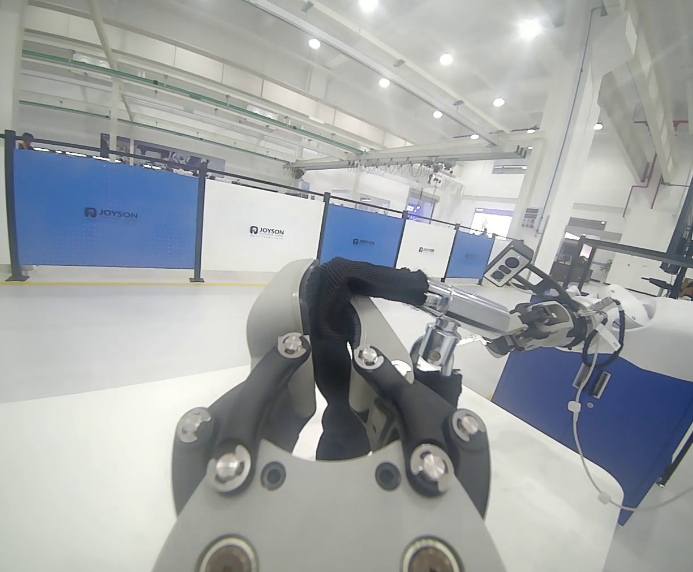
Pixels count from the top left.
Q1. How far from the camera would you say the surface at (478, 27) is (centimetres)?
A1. 378.9cm.

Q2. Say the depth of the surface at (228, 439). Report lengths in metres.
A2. 0.064m.

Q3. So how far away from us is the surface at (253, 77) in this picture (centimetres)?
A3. 522.2cm.

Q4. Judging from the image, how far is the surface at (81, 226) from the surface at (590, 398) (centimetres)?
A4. 354.8cm.

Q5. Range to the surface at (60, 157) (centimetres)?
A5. 190.7cm.

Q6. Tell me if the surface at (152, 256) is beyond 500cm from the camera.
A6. No.

